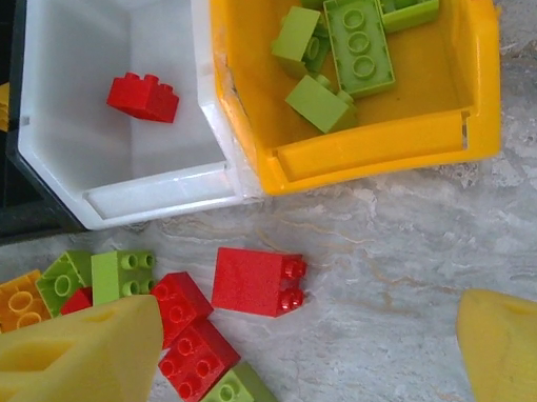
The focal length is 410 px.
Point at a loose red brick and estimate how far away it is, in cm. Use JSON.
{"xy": [259, 280], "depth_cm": 21.3}
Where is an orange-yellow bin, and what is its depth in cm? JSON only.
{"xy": [365, 162], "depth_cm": 20.4}
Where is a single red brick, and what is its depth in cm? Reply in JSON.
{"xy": [143, 98], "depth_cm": 26.0}
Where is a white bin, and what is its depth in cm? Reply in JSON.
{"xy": [123, 189], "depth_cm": 23.5}
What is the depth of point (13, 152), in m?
0.22
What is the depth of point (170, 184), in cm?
22.9
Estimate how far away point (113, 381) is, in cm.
7.3
